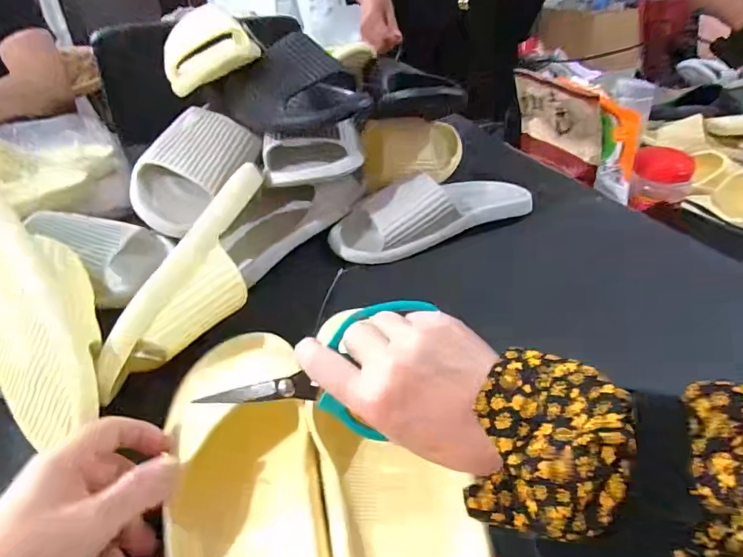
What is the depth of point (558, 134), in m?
0.75
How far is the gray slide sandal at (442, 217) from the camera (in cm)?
58.4
